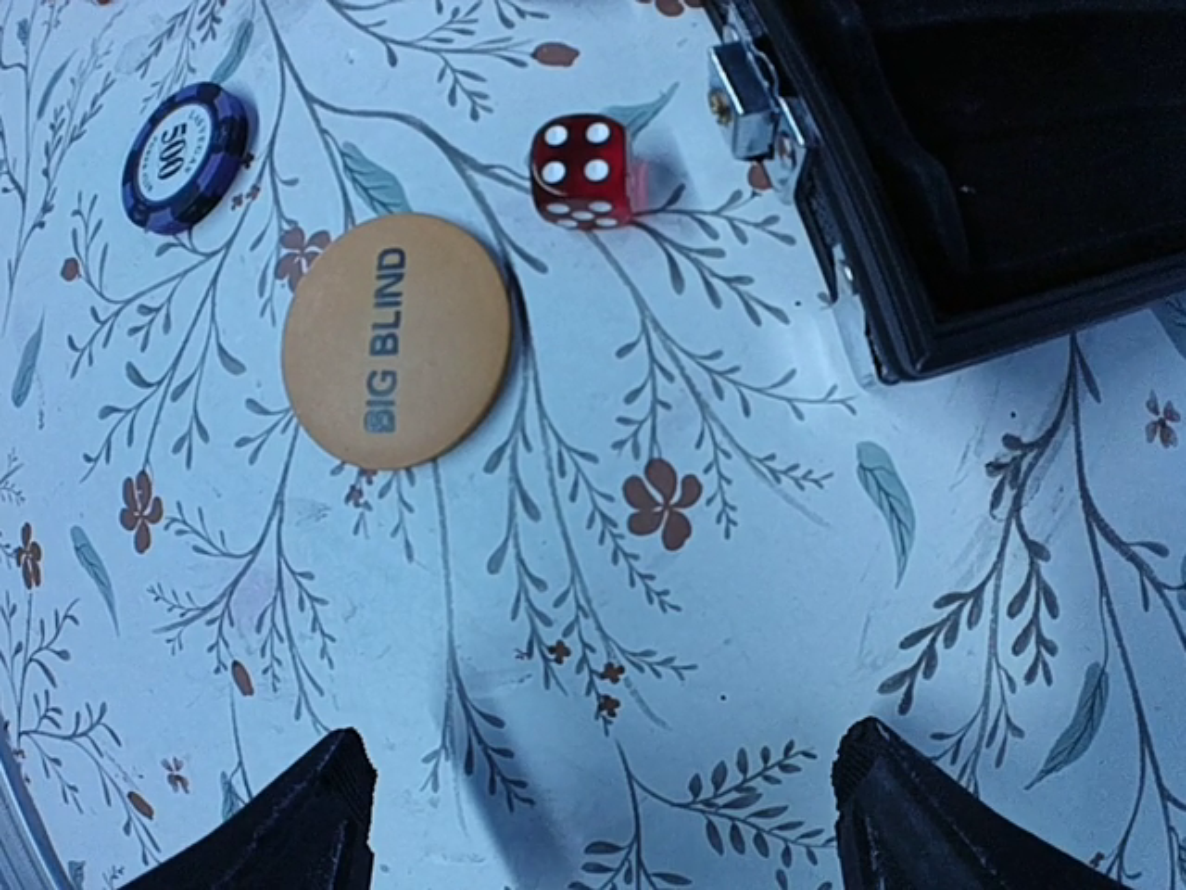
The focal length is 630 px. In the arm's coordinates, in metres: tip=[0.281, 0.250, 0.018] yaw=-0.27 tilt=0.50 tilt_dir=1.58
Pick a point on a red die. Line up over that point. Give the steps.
Red die: pixel (579, 149)
Going straight down, the gripper lands at: (614, 734)
Gap right in the picture ≈ -0.001 m
Gap up in the picture ≈ 0.098 m
Picture right, in the arm's axes = (cos(yaw), sin(yaw)) = (cos(-0.27), sin(-0.27)) = (0.964, -0.267)
Picture up, in the arm's axes = (-sin(yaw), cos(yaw)) = (0.267, 0.964)
Move = gap right × picture right + gap up × picture up = -0.001 × (0.964, -0.267) + 0.098 × (0.267, 0.964) = (0.025, 0.095) m
Goal = tip + move = (0.281, 0.250) + (0.025, 0.095) = (0.306, 0.345) m
Length of the move = √(0.025² + 0.095²) = 0.098 m
Lined up before moving (within 0.02 m)? 0.098 ≥ 0.02, so no
